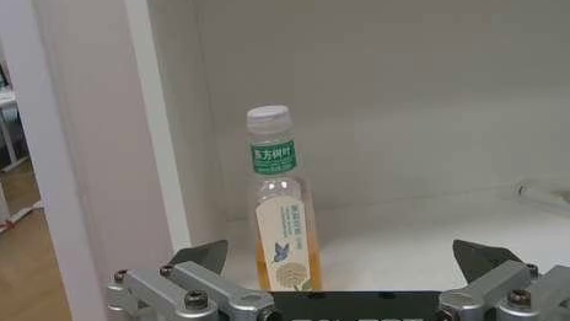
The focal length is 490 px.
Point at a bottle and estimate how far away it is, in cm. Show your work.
Pixel: (280, 196)
Edges: (250, 204), (310, 195)
Apparent span = sqrt((310 - 250)**2 + (204 - 195)**2) = 61 px
True span ~ 5.5 cm
Distance from the camera = focal length * true span / apparent span = 490 * 5.5 / 61 = 44.2 cm
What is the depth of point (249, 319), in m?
0.124
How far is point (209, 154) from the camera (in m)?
0.625
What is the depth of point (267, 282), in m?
0.460
